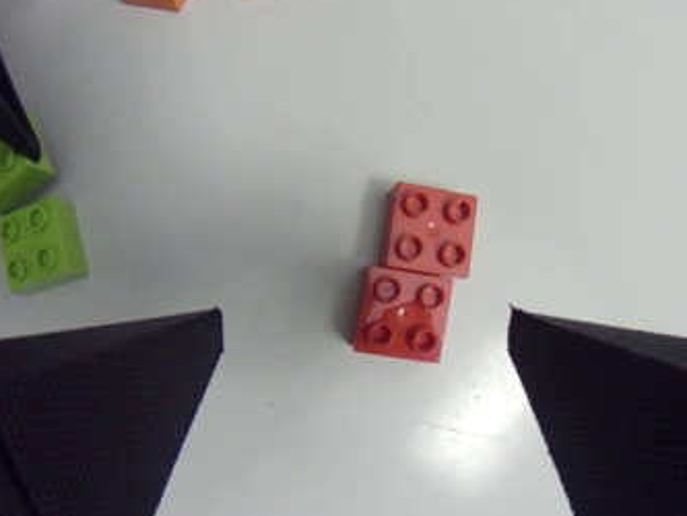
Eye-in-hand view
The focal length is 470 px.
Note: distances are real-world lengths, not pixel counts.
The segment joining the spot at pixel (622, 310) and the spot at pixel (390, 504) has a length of 0.135 m.
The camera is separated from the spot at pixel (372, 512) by 0.178 m.
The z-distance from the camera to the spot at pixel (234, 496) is 0.174 m.
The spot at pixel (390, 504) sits 0.178 m from the camera.
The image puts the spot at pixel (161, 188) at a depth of 0.180 m.
